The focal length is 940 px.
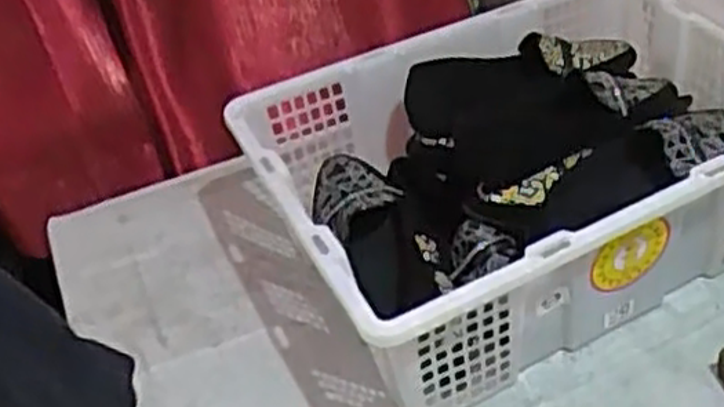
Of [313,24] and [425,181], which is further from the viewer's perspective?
[313,24]

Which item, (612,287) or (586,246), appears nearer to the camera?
(586,246)

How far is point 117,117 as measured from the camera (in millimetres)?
1326

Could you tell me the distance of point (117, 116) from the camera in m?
1.33

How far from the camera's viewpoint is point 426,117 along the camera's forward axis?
0.95m

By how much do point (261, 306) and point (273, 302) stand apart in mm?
12

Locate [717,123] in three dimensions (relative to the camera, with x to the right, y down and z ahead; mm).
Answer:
(330, -74, 836)

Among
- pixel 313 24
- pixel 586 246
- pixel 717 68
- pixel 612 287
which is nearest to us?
pixel 586 246

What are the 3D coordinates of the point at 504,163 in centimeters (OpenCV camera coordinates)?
(14.2, -4.0, 92.9)

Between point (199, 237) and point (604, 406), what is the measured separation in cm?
46.8

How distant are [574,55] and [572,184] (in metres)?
0.17

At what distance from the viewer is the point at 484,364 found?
0.80 meters

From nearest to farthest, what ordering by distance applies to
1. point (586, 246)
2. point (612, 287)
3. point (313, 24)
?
point (586, 246) → point (612, 287) → point (313, 24)

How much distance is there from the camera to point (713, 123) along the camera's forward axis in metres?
0.84

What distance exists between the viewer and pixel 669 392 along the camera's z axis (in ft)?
2.61

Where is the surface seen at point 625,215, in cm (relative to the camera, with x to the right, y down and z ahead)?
(21.3, 1.0, 74.3)

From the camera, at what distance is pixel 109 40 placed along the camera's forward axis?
4.211ft

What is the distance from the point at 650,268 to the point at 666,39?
0.32 meters

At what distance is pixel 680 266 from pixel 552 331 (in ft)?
0.47

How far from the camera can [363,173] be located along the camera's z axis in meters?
0.92

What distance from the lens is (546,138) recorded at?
2.968ft

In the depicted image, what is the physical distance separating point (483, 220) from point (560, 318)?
13.1cm
